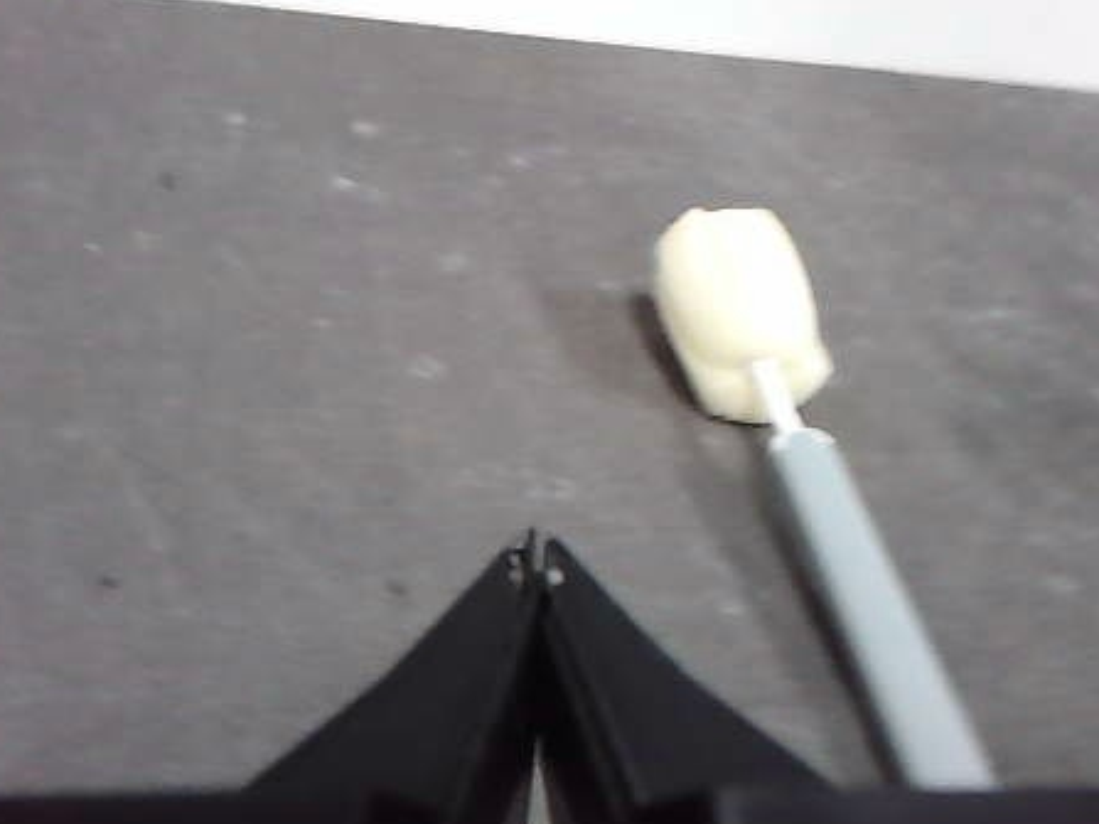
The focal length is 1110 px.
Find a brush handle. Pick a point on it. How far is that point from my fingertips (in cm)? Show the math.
Where the fingertips would meet: at (534, 576), depth ≈ 13.3 cm
Brush handle: at (940, 753), depth ≈ 26.6 cm
Ahead = object depth - fingertip depth = 26.6 - 13.3 = 13.3 cm
Right of the fingertips ≈ 9.6 cm
Down from the fingertips ≈ 6.9 cm
Distance = √(ahead² + right² + down²) = √(13.3² + 9.6² + 6.9²) = 17.8 cm
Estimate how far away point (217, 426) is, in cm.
34.4
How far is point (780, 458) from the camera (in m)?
0.36
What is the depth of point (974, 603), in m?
0.33
